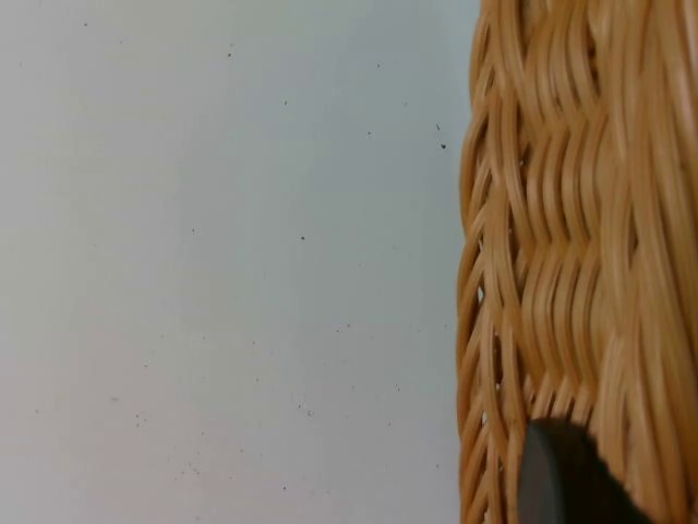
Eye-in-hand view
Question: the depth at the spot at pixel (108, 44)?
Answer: 290 mm.

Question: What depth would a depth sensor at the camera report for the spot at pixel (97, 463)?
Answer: 273 mm.

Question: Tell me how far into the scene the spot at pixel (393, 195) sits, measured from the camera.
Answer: 335 mm.

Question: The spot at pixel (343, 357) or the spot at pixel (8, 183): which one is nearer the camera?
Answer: The spot at pixel (8, 183).

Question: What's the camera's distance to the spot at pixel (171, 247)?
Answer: 293 mm.

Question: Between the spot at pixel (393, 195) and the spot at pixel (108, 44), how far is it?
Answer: 146 mm.

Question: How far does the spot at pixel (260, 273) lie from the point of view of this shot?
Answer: 307 mm.

